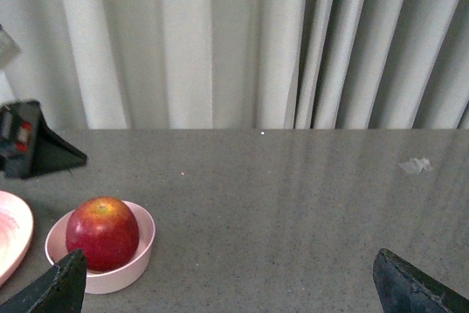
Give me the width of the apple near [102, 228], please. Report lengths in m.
0.075 m

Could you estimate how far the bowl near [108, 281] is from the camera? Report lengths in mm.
353 mm

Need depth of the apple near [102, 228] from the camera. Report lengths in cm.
34.7 cm

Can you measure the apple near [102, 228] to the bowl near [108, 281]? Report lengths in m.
0.055 m

